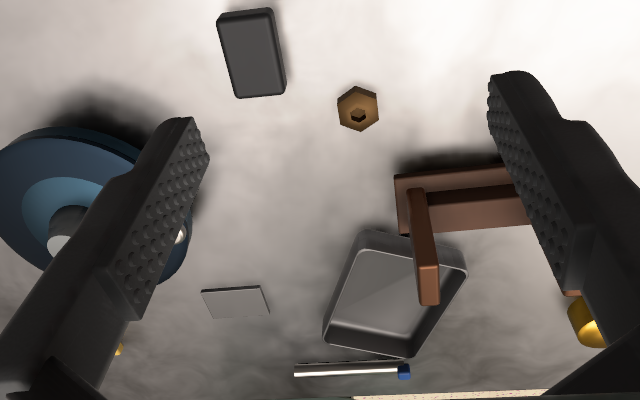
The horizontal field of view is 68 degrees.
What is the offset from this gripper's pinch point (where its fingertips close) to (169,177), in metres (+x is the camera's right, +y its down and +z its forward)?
(-0.042, 0.017, -0.017)

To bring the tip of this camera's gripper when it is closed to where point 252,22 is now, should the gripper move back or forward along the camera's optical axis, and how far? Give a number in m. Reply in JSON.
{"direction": "forward", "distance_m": 0.156}

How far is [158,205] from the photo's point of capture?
0.108 meters

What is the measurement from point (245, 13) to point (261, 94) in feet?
0.171

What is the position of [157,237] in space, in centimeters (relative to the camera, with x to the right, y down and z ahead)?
(-3.7, 0.9, 10.7)

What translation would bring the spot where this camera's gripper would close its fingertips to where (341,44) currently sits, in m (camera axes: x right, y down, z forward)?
(0.009, -0.081, 0.180)

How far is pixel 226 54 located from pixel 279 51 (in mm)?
34

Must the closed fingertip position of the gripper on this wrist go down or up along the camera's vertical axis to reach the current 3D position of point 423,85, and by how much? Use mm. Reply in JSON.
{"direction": "up", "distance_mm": 57}

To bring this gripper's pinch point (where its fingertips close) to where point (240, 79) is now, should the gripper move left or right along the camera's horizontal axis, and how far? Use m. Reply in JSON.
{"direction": "left", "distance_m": 0.058}

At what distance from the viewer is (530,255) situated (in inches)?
16.59

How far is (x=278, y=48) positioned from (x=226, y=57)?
0.034 meters

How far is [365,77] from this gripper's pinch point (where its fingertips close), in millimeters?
205

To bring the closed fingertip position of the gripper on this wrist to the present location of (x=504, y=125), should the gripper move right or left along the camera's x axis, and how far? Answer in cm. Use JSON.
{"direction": "right", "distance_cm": 3.9}

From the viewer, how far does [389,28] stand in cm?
30.5

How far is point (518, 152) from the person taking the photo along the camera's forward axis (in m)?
0.100

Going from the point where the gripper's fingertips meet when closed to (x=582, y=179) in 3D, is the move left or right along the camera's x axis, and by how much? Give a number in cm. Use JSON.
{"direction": "right", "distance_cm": 4.1}

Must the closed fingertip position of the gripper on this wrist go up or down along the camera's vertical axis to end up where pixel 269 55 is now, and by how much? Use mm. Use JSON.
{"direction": "up", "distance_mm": 70}

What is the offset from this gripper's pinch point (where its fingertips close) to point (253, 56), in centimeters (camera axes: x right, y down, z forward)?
(-4.8, -7.0, 17.0)

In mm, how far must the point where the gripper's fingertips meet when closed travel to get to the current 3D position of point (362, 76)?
204

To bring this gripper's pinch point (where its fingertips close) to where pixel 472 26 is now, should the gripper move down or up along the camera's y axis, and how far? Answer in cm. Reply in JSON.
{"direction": "up", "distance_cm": 8.8}
